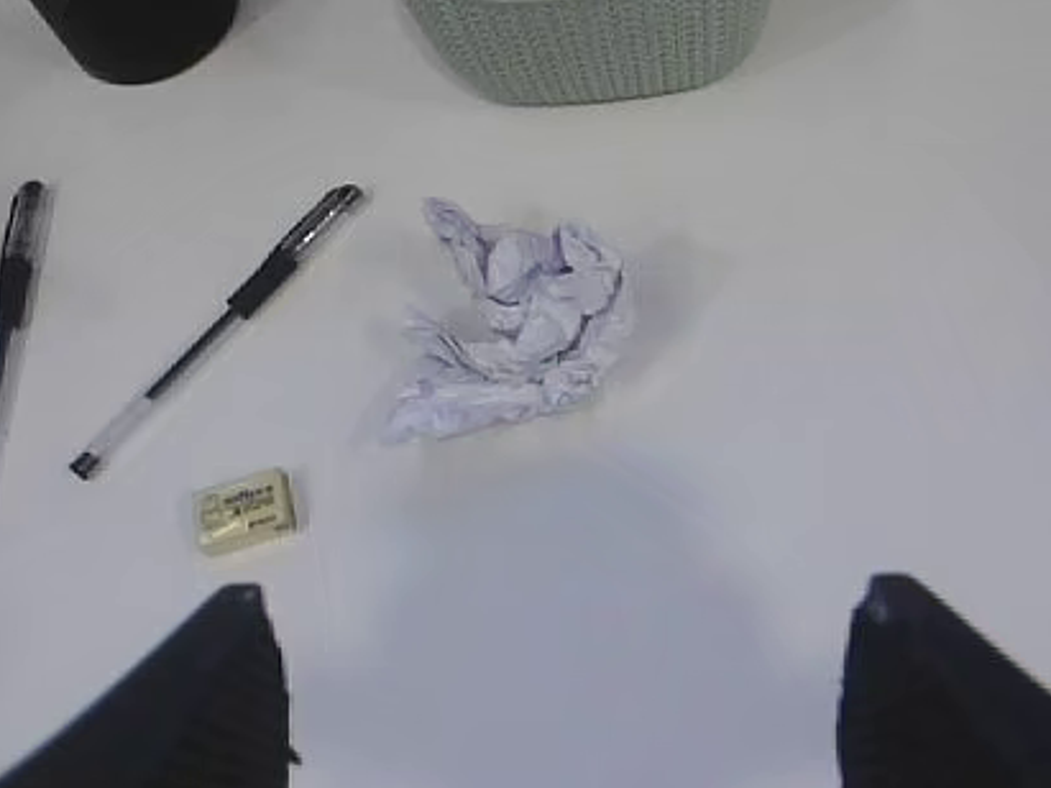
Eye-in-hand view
Edge to edge, how wide is the eraser?
0.9 inches or so.

camera to the paper distance pls
Its depth is about 17.0 inches.

Say the depth of the eraser.
I'd say 17.1 inches.

What's the overall length of the eraser?
I'd put the eraser at 1.4 inches.

